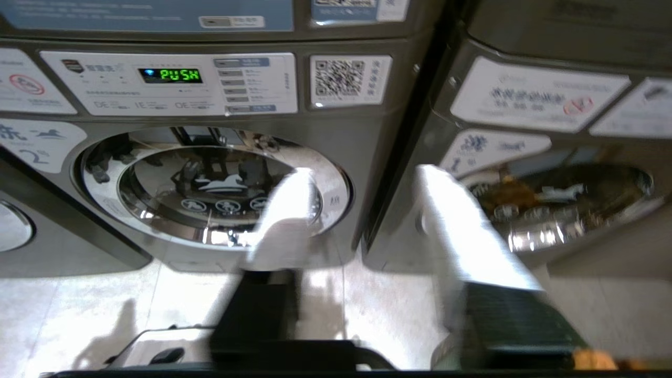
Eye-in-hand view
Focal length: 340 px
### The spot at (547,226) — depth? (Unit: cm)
88.5 centimeters

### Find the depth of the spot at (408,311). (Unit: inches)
48.2 inches

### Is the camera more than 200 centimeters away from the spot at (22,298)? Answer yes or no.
No

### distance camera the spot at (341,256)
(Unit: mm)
1154 millimeters

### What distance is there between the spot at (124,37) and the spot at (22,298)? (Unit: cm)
128.5 centimeters

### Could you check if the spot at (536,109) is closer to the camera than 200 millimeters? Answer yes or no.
No

